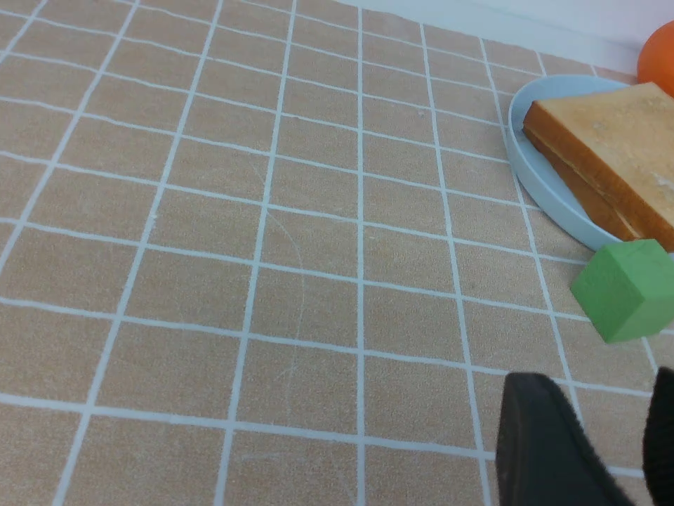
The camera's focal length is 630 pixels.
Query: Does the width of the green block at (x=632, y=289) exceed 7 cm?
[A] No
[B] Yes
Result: A
